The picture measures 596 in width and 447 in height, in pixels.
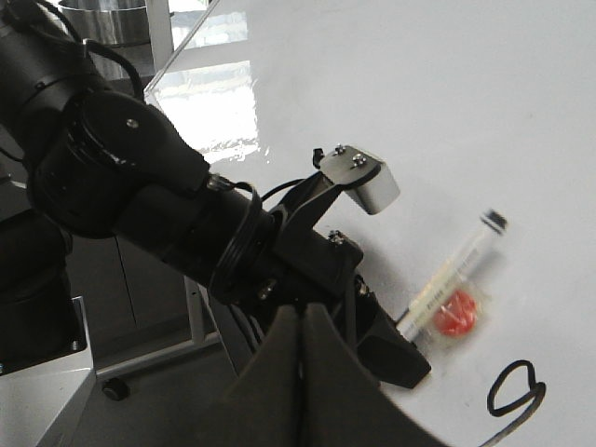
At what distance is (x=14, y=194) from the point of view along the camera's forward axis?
40.3 centimetres

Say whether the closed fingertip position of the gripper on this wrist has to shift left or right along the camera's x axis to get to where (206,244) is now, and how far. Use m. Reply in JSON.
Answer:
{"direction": "left", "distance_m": 0.051}

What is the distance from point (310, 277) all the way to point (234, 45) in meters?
0.559

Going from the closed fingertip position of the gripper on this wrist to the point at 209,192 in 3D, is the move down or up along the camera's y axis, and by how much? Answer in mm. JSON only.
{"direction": "up", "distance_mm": 43}

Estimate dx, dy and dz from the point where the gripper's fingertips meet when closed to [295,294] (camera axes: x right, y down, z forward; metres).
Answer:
(-0.004, 0.013, 0.135)

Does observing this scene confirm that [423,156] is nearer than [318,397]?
No

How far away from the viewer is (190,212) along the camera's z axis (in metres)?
0.232

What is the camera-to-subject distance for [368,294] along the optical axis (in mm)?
269

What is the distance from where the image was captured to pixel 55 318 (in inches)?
17.69

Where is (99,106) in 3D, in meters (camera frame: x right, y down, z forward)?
(-0.093, -0.049, 0.212)

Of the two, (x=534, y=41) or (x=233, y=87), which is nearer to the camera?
(x=534, y=41)

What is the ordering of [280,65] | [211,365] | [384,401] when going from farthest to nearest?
[211,365], [280,65], [384,401]

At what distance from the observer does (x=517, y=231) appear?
30.8 centimetres

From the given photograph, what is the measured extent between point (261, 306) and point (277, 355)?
17.2 cm

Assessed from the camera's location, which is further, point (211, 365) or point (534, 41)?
point (211, 365)

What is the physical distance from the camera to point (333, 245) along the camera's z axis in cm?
26.3

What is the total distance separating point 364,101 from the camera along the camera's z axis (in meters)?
0.459

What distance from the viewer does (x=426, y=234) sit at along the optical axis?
0.350m

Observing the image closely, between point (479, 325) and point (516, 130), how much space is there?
0.145 meters

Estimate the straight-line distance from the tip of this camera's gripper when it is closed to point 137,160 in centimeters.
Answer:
13.6

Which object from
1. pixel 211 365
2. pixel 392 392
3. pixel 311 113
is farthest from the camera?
pixel 211 365

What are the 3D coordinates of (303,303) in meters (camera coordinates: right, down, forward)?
(0.001, 0.050, 0.253)

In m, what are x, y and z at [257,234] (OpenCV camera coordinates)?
(-0.023, 0.011, 0.242)

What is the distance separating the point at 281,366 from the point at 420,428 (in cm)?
2.8

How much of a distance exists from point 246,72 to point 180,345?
908mm

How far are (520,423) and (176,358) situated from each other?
119.8cm

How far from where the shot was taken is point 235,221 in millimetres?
239
